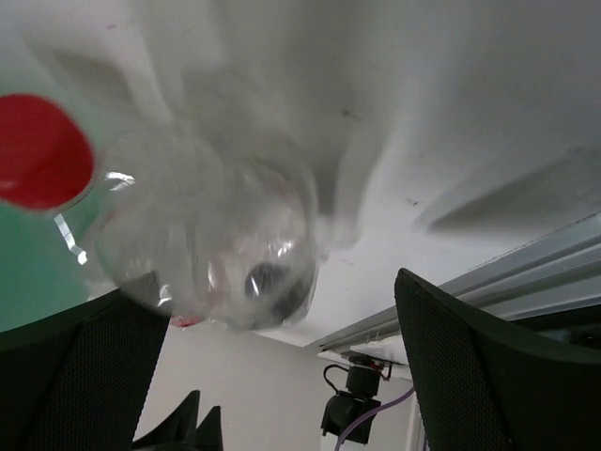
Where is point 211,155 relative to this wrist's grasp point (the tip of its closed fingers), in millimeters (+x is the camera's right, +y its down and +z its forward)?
(-28, -46, -7)

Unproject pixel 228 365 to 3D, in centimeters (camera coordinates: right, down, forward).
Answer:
(-19.8, 36.7, 100.5)

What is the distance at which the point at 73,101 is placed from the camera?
0.14 m

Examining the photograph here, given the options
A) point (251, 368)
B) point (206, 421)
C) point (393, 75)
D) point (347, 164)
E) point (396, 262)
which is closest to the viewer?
point (393, 75)

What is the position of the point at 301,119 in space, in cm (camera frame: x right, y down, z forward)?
(0.0, -3.4, 11.1)

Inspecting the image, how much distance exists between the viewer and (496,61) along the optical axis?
7.7cm

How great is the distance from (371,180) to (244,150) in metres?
0.05

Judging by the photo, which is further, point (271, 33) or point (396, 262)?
point (396, 262)

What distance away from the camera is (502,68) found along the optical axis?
78 mm

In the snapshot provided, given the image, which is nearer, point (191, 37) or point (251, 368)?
point (191, 37)

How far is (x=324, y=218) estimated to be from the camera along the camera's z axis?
0.572 feet

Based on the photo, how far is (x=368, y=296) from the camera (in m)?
0.29

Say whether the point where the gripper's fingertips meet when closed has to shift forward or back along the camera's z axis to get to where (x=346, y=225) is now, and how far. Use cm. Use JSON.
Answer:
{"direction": "forward", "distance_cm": 2.5}

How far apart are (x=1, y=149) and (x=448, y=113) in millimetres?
121

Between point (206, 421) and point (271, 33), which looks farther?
point (206, 421)

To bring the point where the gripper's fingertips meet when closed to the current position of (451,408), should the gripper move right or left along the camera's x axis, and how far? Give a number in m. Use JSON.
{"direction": "right", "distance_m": 0.045}

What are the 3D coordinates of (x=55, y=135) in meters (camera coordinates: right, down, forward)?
(-0.070, -0.027, 0.104)

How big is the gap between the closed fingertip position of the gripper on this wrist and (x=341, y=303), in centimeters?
20.4

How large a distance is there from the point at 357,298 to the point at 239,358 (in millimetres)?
796

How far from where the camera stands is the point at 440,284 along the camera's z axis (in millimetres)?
220

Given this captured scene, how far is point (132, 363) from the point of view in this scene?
11.3 cm

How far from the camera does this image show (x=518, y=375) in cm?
6.4

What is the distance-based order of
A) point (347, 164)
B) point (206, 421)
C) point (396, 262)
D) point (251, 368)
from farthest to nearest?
point (251, 368)
point (206, 421)
point (396, 262)
point (347, 164)

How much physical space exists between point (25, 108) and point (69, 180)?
0.91 inches

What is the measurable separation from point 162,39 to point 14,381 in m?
0.09

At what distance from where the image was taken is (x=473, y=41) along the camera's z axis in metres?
0.07

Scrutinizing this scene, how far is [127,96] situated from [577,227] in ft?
0.53
